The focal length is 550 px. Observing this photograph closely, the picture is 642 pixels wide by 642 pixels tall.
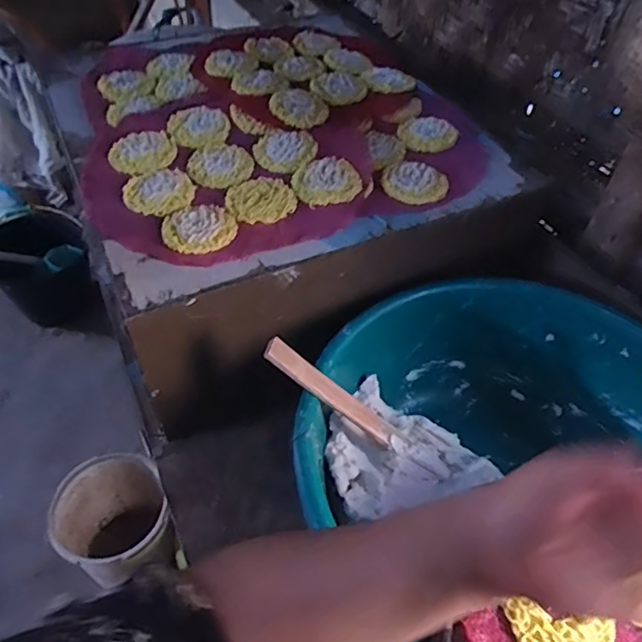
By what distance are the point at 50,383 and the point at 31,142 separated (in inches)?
28.18

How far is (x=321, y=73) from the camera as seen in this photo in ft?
2.650

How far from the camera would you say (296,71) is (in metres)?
0.810

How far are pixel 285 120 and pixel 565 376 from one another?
0.492m

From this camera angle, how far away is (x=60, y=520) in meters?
1.213

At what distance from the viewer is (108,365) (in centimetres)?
147.5

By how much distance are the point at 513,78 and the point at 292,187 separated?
20.20 inches

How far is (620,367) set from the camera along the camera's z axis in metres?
0.647

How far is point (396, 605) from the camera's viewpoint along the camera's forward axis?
289mm

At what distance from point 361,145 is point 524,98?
39.4 centimetres

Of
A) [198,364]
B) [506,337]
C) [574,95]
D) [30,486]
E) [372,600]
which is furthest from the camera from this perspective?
[30,486]

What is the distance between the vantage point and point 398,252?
631mm

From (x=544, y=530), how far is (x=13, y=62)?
5.754 ft

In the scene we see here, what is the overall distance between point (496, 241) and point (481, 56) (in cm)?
46.3

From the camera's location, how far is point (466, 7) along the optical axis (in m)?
0.958

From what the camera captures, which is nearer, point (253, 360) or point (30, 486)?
point (253, 360)

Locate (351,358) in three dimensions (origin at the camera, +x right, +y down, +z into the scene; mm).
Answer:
(35, 43, 635)

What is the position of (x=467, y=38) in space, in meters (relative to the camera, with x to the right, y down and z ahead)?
(0.260, -0.500, 0.984)

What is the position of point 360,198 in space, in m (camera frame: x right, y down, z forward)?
(0.046, -0.142, 0.639)

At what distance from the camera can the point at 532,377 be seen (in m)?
0.741

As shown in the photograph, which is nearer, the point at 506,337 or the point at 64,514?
the point at 506,337

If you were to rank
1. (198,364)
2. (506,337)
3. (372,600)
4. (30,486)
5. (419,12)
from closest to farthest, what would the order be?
(372,600), (198,364), (506,337), (419,12), (30,486)
